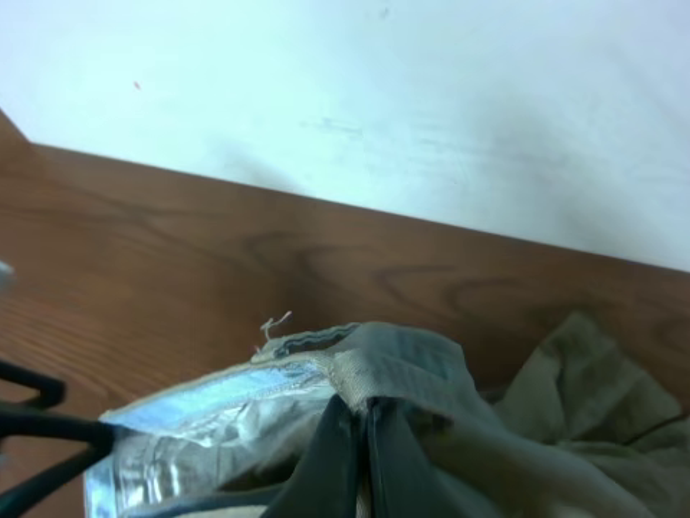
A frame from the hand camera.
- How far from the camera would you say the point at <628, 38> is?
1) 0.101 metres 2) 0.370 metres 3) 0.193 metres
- 2)
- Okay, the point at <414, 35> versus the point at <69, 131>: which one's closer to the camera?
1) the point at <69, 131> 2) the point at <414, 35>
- 2)
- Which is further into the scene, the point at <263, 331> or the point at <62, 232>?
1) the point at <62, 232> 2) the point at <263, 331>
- 1)
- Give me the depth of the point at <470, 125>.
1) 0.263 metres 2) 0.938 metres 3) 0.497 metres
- 3)
